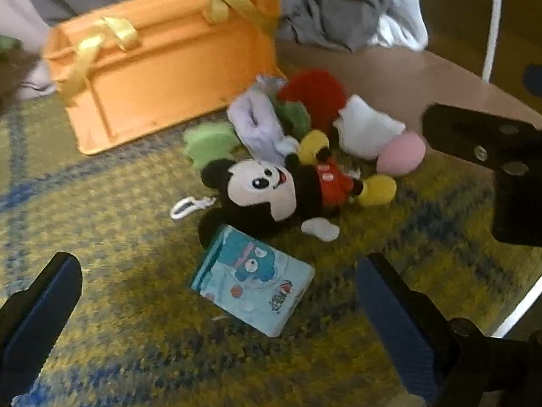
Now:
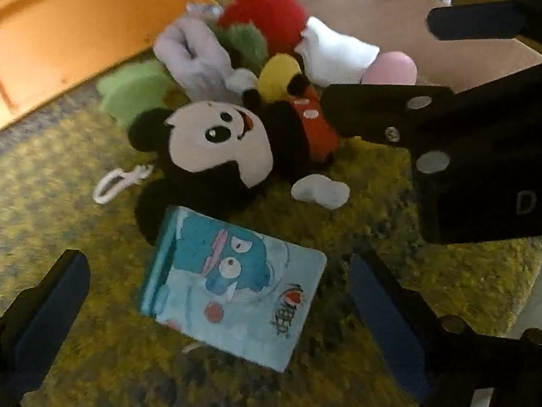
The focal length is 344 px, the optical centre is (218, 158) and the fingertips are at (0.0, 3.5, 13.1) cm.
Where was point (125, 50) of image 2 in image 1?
[205, 106]
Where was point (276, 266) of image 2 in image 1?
[279, 268]
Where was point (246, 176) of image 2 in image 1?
[275, 213]
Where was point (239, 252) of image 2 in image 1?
[258, 257]
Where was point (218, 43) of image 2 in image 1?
[275, 115]
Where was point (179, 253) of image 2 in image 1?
[222, 253]
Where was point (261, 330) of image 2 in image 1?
[262, 307]
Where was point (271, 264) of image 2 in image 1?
[276, 267]
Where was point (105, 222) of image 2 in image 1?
[176, 232]
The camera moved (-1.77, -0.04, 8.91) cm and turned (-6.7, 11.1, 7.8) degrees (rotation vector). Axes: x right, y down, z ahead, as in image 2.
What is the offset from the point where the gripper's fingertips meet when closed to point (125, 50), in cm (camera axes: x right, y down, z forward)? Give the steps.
In image 1: (205, 106)
Lens distortion: too large to triangulate
Depth by eye ~ 32.3 cm
Right of the camera ~ -9.3 cm
Down from the camera ~ -10.8 cm
From the fingertips = (right, down, depth) - fingertips = (-9.3, -10.8, 32.3) - (0.0, 3.5, 13.1) = (-9.3, -14.3, 19.2) cm
Between the fingers? no
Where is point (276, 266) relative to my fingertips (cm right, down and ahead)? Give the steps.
In image 1: (279, 268)
Lens distortion: small
Corrected for the turn = (279, 268) rotated by (6.7, -11.1, -7.8) degrees = (222, 219)
Disparity in x = 222 - 276 = -54 px
Pixels from centre = 222 - 218 = 4 px
Depth = (focal length * move right - pixels from centre * move ahead) / disparity = (344 * (-1.77) - 4 * 8.91) / (-54) = (-608.88 - 35.64) / (-54) = -644.52 / (-54) = 11.9 cm
Right of the camera ~ 2.1 cm
Down from the camera ~ 3.9 cm
From the fingertips = (right, down, depth) - fingertips = (2.1, 3.9, 11.9) - (0.0, 3.5, 13.1) = (2.1, 0.4, -1.2) cm
Between the fingers? maybe
